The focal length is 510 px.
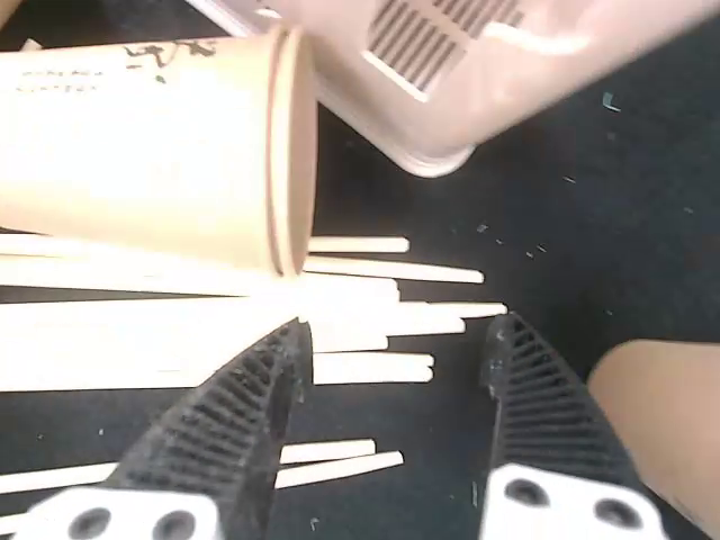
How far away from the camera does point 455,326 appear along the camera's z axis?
20.6cm

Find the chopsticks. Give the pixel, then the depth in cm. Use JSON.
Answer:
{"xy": [383, 271], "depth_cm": 20.2}

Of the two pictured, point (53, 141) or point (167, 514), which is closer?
point (167, 514)

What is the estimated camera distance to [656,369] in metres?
0.185

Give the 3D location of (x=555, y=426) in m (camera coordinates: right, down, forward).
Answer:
(0.033, 0.028, 0.092)

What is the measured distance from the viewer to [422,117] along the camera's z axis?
162 mm

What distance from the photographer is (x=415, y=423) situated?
20.5cm

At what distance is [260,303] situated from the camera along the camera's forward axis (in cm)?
19.6

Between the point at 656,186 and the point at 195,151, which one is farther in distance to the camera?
the point at 656,186

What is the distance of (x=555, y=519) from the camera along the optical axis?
0.239 feet

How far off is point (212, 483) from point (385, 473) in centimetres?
13.3

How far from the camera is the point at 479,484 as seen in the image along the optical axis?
0.208m

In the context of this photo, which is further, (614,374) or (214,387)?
(614,374)

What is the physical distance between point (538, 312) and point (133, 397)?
16.3 cm

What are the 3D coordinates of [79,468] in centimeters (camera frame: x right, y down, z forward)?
(-10.9, 7.4, 18.9)

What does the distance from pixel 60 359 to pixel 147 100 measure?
0.366 feet

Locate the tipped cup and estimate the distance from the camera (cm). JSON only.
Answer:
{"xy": [147, 158], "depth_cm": 13.0}

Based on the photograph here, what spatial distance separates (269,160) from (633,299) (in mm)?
166

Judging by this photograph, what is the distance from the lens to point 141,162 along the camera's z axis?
131 millimetres
